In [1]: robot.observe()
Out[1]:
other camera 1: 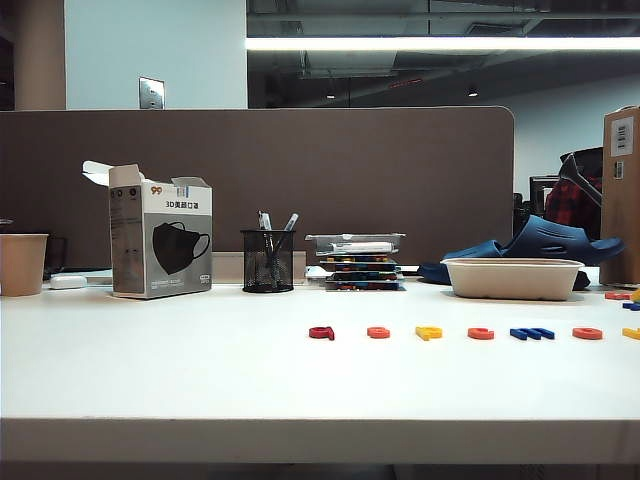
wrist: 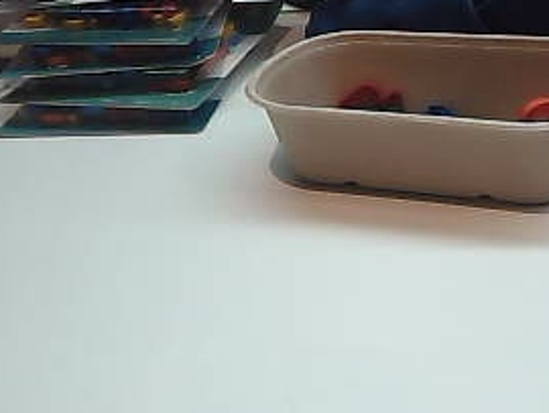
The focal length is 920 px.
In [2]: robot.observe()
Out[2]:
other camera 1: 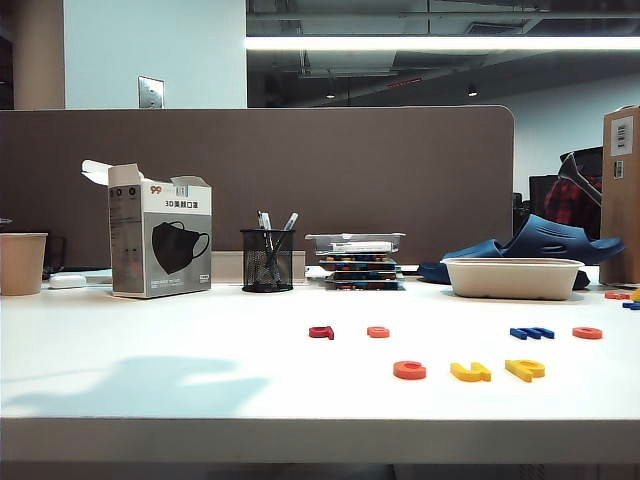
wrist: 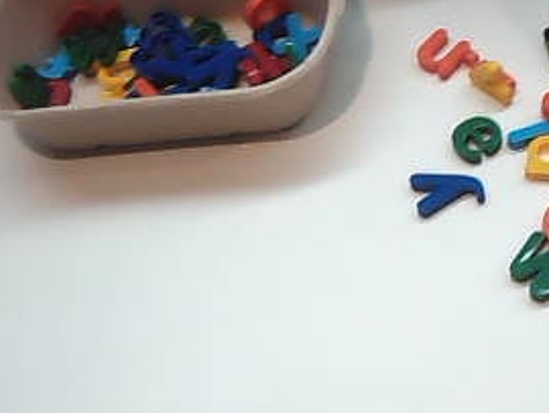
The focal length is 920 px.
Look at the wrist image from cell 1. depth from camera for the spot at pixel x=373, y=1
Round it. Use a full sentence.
From the look of it, the spot at pixel x=373, y=1 is 23 inches from the camera.

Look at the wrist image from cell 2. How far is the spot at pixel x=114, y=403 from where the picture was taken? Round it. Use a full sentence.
From the look of it, the spot at pixel x=114, y=403 is 16 inches from the camera.

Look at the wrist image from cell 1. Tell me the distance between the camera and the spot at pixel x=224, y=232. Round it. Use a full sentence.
From where the picture was taken, the spot at pixel x=224, y=232 is about 18 inches away.

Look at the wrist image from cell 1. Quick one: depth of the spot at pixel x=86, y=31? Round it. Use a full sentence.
The spot at pixel x=86, y=31 lies at roughly 24 inches from the camera.

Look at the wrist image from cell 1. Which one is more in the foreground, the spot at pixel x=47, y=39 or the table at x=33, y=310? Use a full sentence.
In the depth comparison of the spot at pixel x=47, y=39 and the table at x=33, y=310, the closer one is the table at x=33, y=310.

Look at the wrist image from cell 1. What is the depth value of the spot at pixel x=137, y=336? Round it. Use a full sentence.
The camera sees the spot at pixel x=137, y=336 at a depth of 15 inches.

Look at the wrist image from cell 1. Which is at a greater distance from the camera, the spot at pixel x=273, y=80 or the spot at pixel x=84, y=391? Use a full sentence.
Of the spot at pixel x=273, y=80 and the spot at pixel x=84, y=391, the more remote from the camera is the spot at pixel x=273, y=80.

